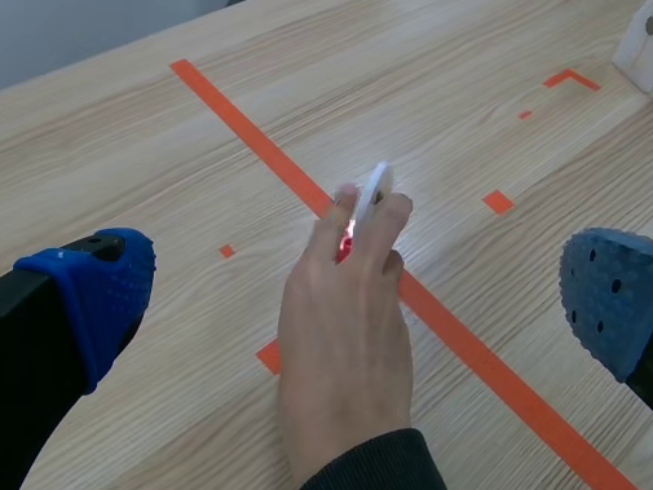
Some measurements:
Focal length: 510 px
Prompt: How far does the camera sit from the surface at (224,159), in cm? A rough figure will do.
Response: 43 centimetres, roughly.

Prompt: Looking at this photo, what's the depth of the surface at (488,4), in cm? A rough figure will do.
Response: 60 centimetres, roughly.

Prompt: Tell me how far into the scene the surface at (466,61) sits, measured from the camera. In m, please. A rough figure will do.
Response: 0.52 metres or so.

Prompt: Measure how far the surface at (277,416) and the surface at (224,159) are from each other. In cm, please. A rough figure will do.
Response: Around 22 centimetres.

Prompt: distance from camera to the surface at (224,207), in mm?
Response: Somewhere near 397 millimetres.

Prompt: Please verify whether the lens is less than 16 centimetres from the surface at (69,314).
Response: Yes

